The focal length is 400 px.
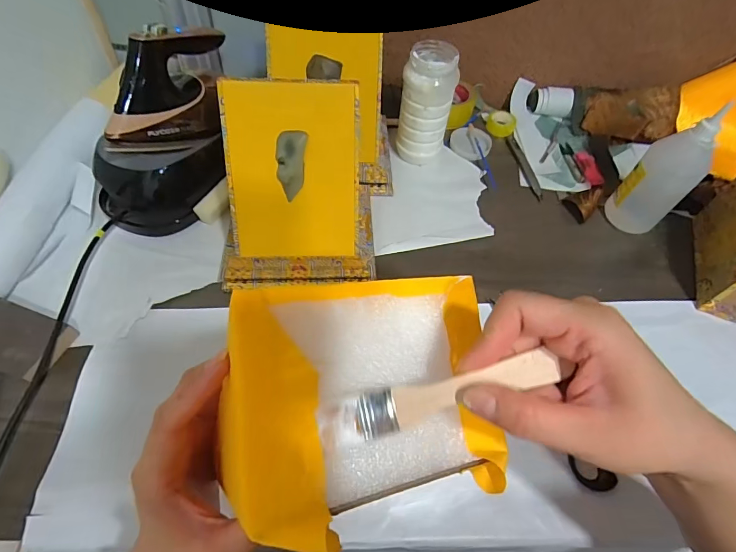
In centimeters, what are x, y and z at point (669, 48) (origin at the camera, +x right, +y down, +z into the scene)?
(51.8, -39.1, 68.6)

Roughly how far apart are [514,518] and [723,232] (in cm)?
47.7

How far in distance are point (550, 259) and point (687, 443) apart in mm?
425

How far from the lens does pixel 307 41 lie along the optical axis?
21.54 inches

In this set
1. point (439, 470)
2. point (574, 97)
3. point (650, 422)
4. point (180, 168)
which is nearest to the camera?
point (650, 422)

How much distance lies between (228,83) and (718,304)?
0.662 m

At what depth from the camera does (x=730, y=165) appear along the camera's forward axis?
0.686 m

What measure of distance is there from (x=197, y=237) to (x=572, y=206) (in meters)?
0.566

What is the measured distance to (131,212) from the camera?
54.9 centimetres

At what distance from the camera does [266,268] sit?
50.1cm

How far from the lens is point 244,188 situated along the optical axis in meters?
0.469

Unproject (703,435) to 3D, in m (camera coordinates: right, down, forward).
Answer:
(0.166, 0.079, 0.198)

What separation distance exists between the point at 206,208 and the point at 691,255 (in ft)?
2.326

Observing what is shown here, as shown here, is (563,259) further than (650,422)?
Yes

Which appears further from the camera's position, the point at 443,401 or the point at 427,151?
the point at 427,151

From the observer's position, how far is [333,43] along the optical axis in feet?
1.803

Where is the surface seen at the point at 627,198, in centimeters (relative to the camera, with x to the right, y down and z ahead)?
(37.9, -11.4, 58.4)

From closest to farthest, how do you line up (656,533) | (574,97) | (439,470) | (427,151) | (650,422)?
(650,422), (439,470), (656,533), (427,151), (574,97)

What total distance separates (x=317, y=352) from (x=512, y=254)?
0.449 m

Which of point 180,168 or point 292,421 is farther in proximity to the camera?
point 180,168

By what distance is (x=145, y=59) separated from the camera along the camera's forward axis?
1.581 feet

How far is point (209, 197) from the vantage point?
567 mm

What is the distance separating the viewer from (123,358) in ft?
1.522
